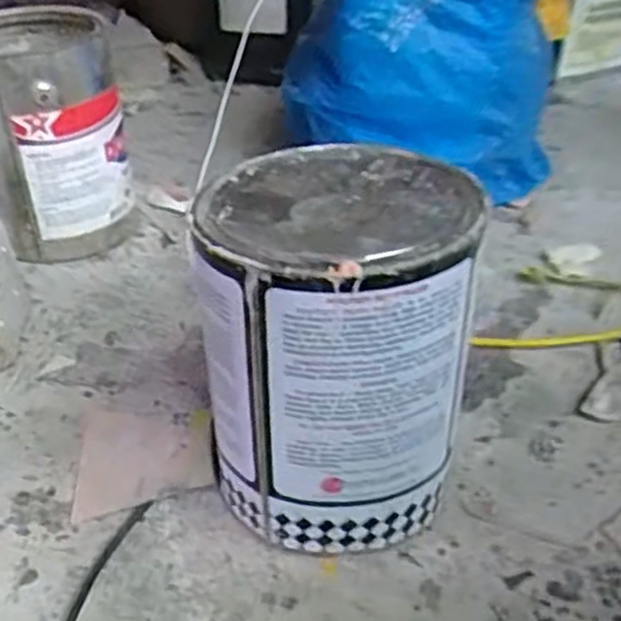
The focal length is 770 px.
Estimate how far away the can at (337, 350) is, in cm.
48.9
